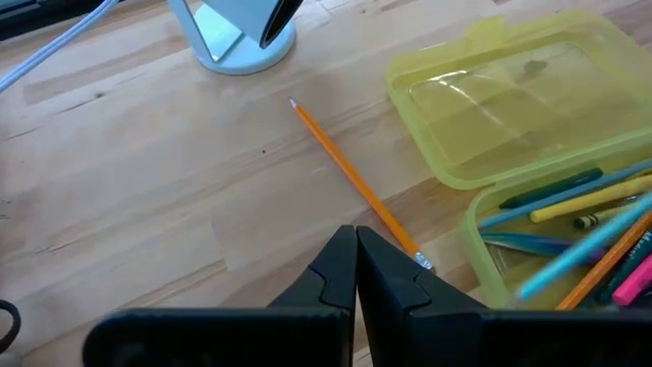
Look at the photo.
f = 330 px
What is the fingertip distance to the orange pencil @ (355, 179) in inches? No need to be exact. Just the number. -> 6
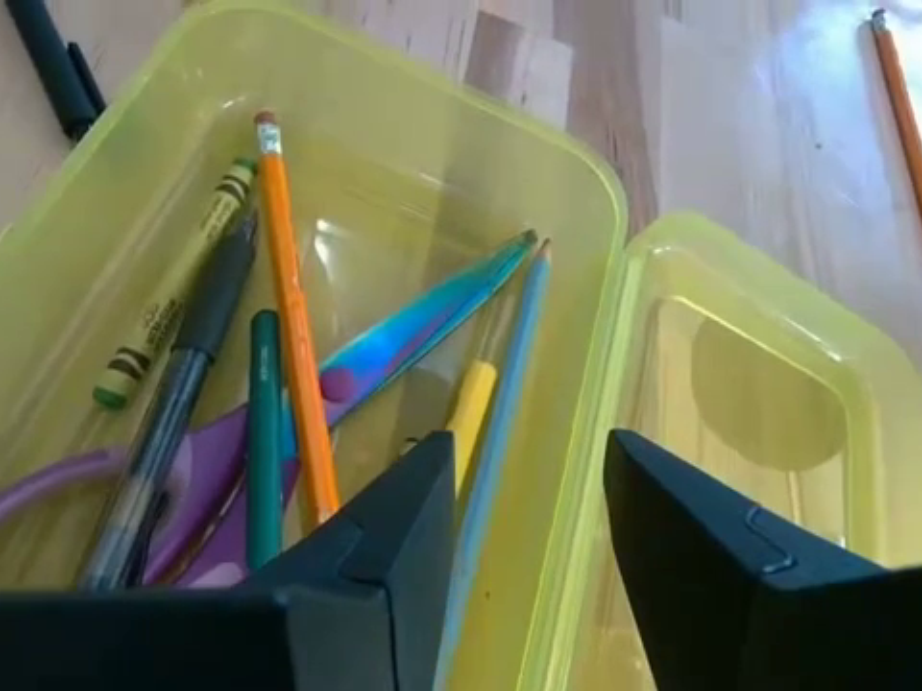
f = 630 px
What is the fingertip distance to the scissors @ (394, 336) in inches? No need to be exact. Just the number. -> 3
